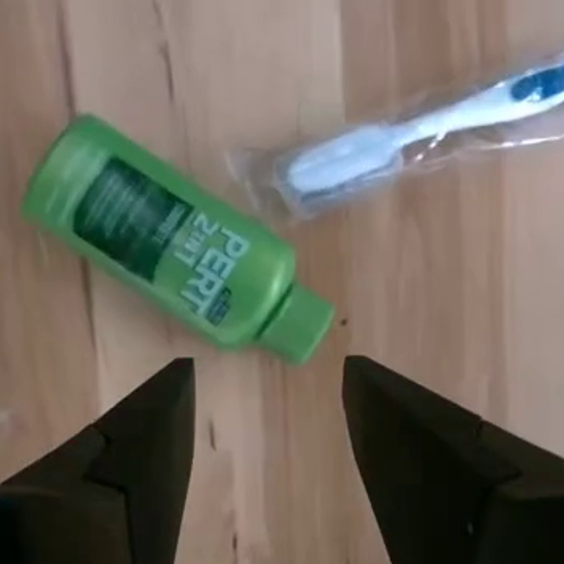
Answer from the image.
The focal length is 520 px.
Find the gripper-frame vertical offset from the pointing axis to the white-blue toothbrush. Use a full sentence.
In the wrist camera image, the vertical offset of the white-blue toothbrush from the gripper's pointing line is 3.5 centimeters up.
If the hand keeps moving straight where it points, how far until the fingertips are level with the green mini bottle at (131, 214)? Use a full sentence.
The axial distance from the jaws to the green mini bottle is 4.8 centimeters.
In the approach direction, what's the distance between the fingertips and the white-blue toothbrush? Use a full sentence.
Depth-wise, along the approach, the white-blue toothbrush lies in front of the fingers by 7.0 centimeters.
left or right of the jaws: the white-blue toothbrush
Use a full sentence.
Horizontally, the white-blue toothbrush is offset from the gripper to the right.
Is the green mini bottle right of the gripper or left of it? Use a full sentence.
Relative to my fingers, the green mini bottle is on my left.
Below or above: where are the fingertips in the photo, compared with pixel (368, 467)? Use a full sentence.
In the photo, the fingertips are above pixel (368, 467).
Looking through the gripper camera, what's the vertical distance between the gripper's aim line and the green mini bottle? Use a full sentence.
Viewed through the wrist-mounted camera, the green mini bottle is displaced vertically from the gripper's boresight by 2.3 centimeters up.
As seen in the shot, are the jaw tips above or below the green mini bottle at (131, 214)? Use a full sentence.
The jaw tips appear below the green mini bottle at (131, 214) in the shot.
